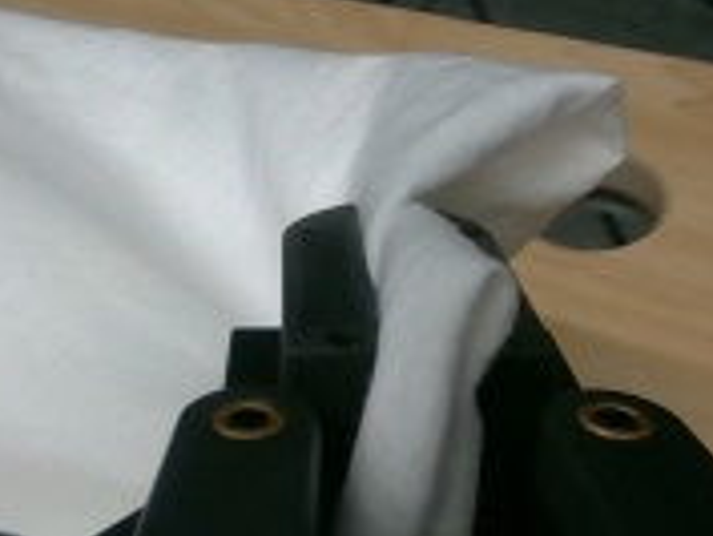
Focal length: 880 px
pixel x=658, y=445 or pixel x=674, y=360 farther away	pixel x=674, y=360
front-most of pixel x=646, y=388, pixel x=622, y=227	pixel x=646, y=388
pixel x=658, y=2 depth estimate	58.5 in
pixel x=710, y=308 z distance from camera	10.4 in
